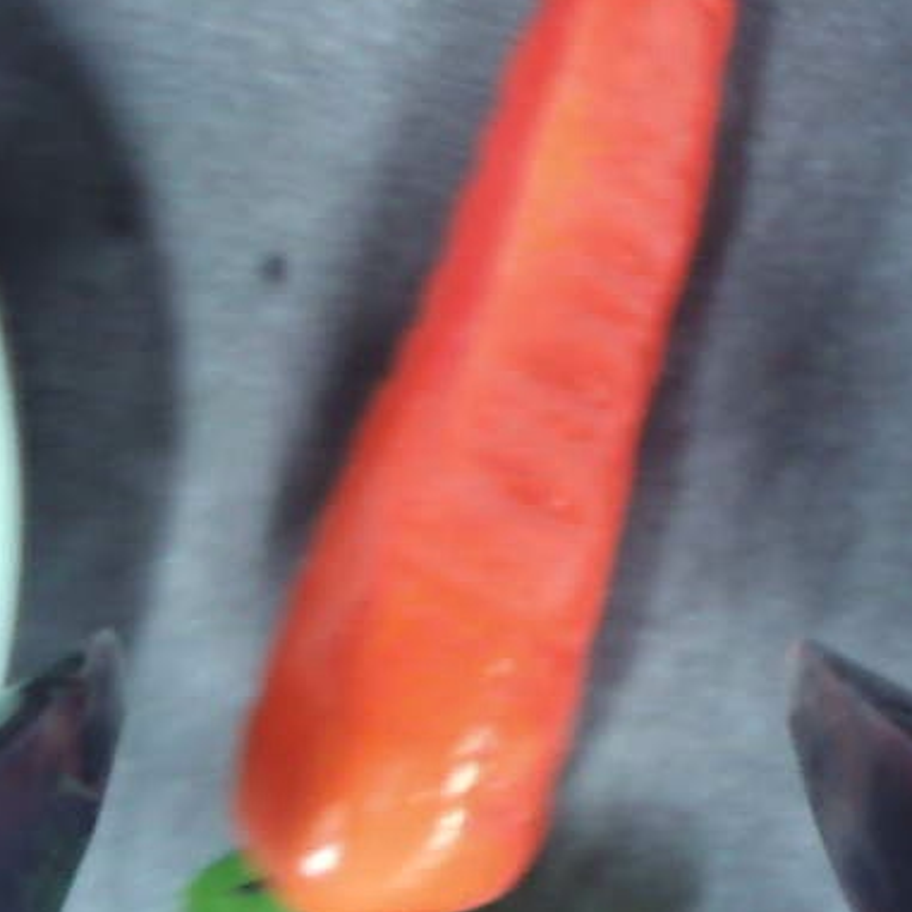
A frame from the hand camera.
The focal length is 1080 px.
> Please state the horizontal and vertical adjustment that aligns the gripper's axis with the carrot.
Right by 0.5 cm / up by 2.7 cm
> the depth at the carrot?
12.3 cm
